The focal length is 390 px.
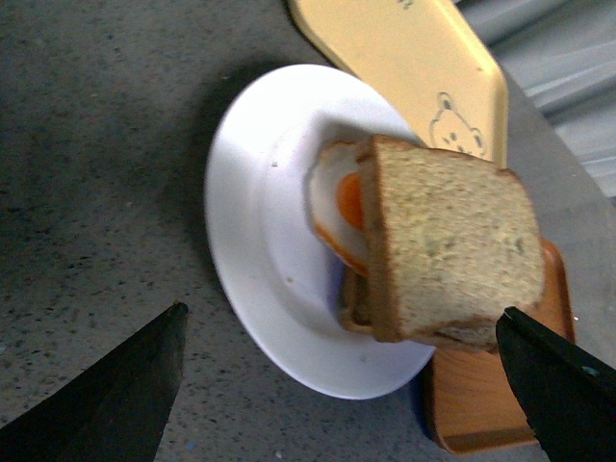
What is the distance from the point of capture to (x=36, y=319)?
0.485 ft

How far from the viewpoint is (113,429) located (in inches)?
2.71

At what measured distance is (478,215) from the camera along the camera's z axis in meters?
0.24

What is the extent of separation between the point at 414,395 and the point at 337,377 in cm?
10.7

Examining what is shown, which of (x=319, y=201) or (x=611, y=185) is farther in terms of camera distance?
(x=611, y=185)

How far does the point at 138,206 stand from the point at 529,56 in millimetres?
573

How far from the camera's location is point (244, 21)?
0.825 feet

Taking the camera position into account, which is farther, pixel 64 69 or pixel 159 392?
pixel 64 69

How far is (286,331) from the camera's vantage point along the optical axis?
7.61 inches

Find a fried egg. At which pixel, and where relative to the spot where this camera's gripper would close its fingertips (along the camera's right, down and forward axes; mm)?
(339,207), offset (11, -39, 139)

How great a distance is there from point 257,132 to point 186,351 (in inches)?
4.66

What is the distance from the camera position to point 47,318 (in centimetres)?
15.0

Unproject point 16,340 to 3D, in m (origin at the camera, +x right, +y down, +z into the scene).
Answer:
(-0.109, 0.039, 0.143)

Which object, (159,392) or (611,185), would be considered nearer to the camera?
(159,392)

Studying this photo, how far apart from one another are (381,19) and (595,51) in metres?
0.33

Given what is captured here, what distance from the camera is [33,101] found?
0.16 metres

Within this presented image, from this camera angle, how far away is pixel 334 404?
232 mm

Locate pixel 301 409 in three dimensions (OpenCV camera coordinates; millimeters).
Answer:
(-3, 97, 215)
